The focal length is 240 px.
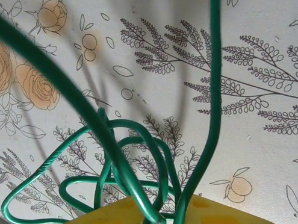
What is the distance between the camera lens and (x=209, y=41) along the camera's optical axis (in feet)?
0.319

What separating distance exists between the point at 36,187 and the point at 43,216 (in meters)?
0.022

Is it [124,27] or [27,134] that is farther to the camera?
[27,134]

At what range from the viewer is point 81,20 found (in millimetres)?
119

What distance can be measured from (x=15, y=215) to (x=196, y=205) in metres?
0.152

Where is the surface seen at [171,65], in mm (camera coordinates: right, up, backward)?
(10, 21, -106)

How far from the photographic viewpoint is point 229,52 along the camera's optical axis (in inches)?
3.74

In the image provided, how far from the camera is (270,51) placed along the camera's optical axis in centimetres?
8.9

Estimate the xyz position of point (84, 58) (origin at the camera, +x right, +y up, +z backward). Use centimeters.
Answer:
(-3.3, 2.8, -12.2)

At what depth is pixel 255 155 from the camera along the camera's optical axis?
9.9cm

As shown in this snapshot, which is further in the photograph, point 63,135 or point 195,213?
point 63,135

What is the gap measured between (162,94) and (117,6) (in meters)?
0.046

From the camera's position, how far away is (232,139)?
0.102 m

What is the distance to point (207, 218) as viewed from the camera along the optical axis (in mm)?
69

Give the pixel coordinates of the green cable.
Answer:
(212, 92)

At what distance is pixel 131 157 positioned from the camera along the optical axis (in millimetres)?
124

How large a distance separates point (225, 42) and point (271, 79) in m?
0.024
